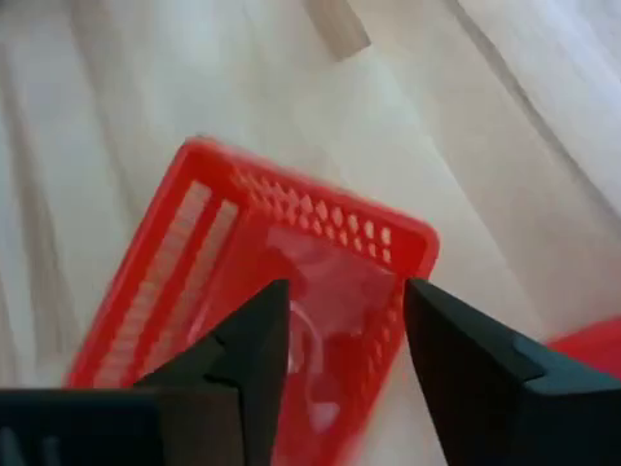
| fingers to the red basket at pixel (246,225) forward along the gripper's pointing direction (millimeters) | 121 |
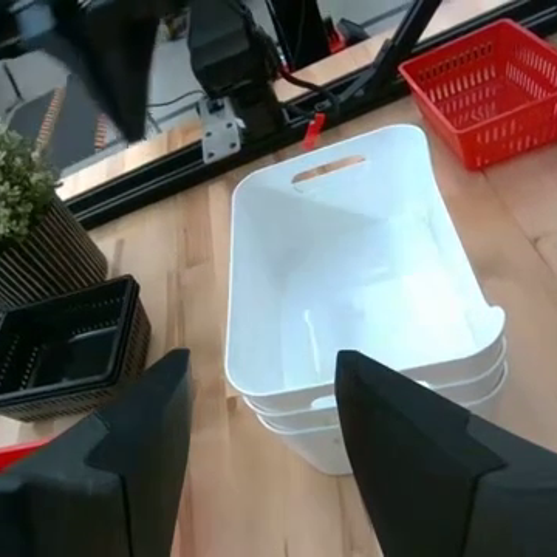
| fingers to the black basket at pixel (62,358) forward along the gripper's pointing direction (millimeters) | 360 |
